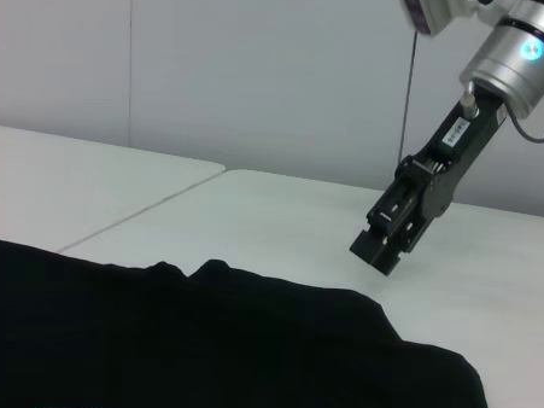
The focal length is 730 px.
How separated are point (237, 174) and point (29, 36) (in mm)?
358

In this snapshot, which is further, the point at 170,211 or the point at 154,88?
the point at 154,88

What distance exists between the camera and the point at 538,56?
51.8 centimetres

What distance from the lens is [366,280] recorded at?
606mm

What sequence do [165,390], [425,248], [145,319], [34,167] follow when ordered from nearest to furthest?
[165,390]
[145,319]
[425,248]
[34,167]

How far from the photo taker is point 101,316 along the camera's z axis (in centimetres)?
49.8

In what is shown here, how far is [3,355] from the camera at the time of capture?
44.4 cm

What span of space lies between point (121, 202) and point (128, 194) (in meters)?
0.026

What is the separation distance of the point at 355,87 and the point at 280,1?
5.28 inches

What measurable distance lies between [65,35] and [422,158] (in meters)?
0.611

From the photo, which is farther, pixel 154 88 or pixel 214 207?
pixel 154 88

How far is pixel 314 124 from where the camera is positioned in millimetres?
897

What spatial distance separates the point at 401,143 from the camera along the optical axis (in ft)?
2.854

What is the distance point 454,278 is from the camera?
628 mm

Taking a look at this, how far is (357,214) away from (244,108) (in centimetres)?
23.3

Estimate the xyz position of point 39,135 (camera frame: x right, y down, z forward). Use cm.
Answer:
(-32.1, -9.4, 99.9)

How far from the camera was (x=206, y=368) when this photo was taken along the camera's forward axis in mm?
440

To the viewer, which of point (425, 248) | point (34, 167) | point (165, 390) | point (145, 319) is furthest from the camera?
point (34, 167)

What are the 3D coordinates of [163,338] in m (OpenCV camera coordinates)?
(-0.070, 0.087, 0.473)

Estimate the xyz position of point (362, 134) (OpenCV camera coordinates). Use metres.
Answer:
(0.107, -0.083, 0.882)

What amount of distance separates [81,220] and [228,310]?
0.798 feet

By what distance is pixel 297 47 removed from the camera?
0.876 meters
